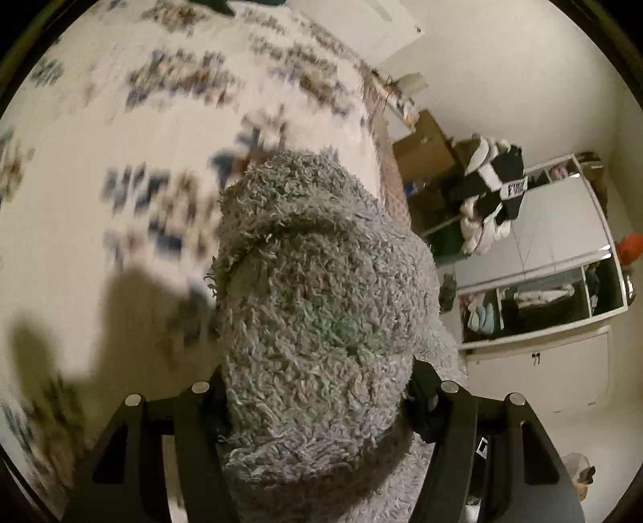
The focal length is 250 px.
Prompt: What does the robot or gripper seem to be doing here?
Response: Handling or folding fabric on a bed

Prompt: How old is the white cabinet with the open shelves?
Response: The photo can't show how old the cabinet is.

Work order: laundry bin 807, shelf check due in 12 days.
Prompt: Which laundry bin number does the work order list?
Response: Bin 807

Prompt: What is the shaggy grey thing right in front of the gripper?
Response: A fluffy piece of fabric

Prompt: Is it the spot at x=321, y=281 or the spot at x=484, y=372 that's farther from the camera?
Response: spot at x=484, y=372

